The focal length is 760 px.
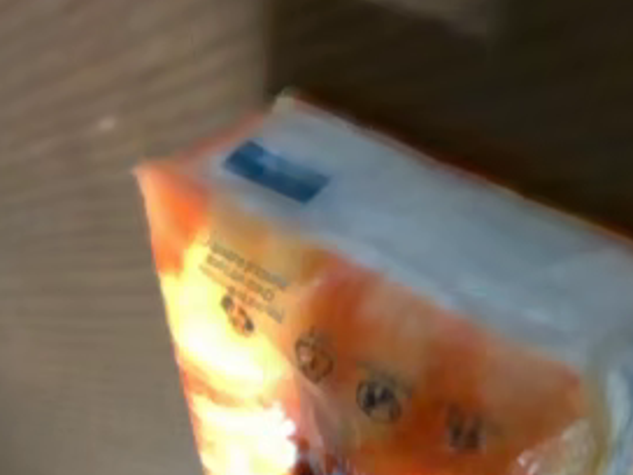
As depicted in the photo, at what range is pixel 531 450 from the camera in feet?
0.195

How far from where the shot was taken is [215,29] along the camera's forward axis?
97mm

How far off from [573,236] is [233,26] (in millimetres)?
49

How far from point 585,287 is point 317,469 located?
1.43 inches

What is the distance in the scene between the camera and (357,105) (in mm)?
88

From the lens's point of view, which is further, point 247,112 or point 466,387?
point 247,112

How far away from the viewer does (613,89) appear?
0.065 meters

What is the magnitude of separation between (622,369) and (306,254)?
30mm

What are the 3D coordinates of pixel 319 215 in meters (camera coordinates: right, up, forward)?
(0.001, 0.002, 0.072)

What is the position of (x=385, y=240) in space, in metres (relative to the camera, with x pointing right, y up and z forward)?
(0.006, 0.000, 0.069)

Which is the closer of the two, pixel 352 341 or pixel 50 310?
pixel 352 341

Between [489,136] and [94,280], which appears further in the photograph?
[94,280]

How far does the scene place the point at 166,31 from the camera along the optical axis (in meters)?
0.103

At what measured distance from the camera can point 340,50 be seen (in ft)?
0.279

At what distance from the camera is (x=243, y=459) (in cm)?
9.4

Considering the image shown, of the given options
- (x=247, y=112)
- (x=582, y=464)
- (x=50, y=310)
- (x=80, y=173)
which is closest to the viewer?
(x=582, y=464)

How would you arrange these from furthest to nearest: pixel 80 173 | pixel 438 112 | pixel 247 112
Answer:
1. pixel 80 173
2. pixel 247 112
3. pixel 438 112

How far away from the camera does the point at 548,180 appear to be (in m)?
0.075

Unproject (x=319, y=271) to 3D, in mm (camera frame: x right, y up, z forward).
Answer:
(1, -3, 69)

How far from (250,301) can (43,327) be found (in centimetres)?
12.6

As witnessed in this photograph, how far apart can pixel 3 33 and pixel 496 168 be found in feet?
0.284

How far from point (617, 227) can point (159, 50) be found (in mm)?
65

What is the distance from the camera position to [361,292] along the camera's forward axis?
67mm
